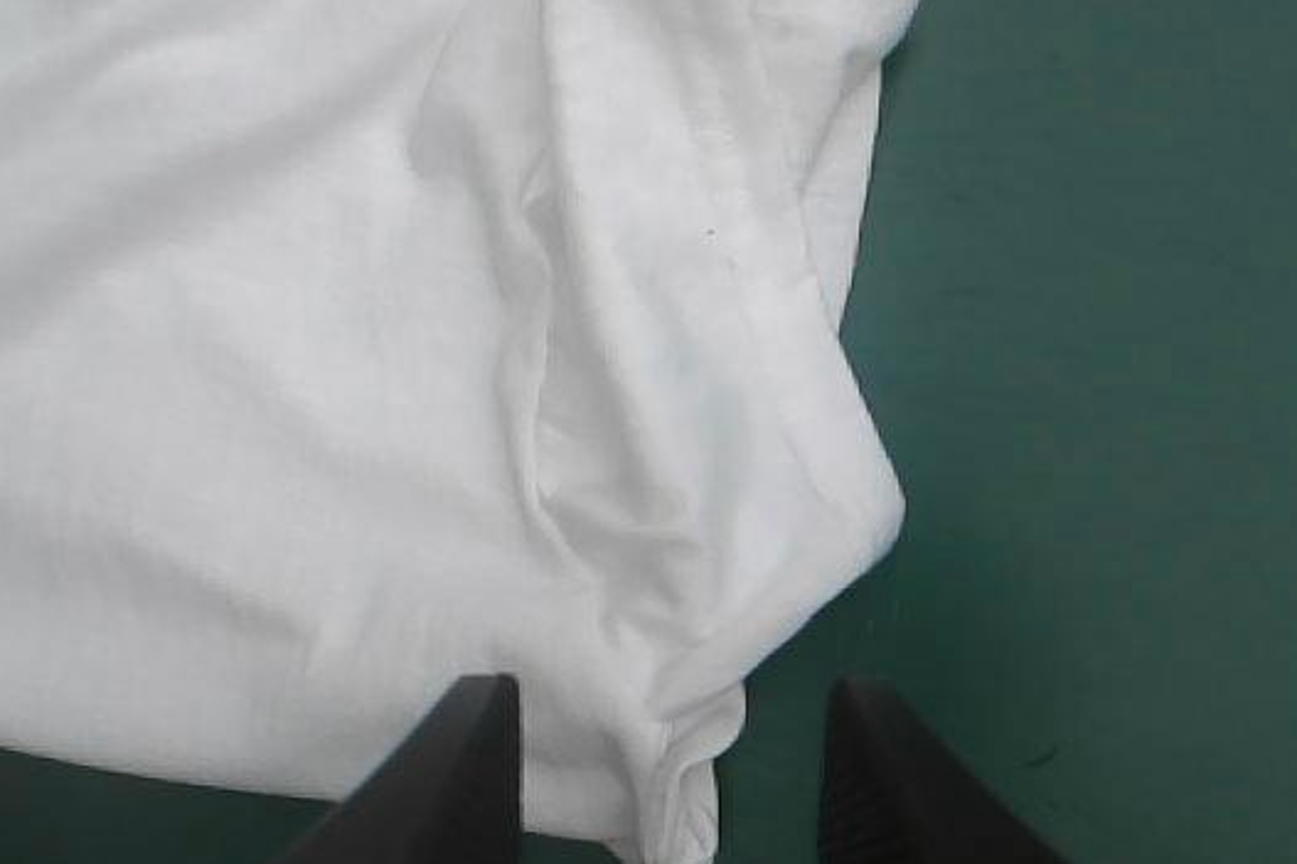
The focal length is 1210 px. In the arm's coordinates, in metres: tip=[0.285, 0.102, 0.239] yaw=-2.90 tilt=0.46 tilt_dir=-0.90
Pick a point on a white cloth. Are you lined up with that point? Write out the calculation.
White cloth: pixel (360, 279)
Spot straight below the gripper: (787, 640)
Error right in the image ≈ -0.106 m
Error up in the image ≈ 0.081 m
Image right, in the arm's axes = (cos(yaw), sin(yaw)) = (cos(-2.90), sin(-2.90)) = (-0.971, -0.239)
Image up, in the arm's axes = (-sin(yaw), cos(yaw)) = (0.239, -0.971)
Move = error right · image right + error up · image up = -0.106 · (-0.971, -0.239) + 0.081 · (0.239, -0.971) = (0.122, -0.053) m
New position = tip + move = (0.285, 0.102) + (0.122, -0.053) = (0.407, 0.049) m
Length of the move = √(0.122² + (-0.053)²) = 0.133 m
Lined up (within 0.02 m)? 0.133 ≥ 0.02, so no
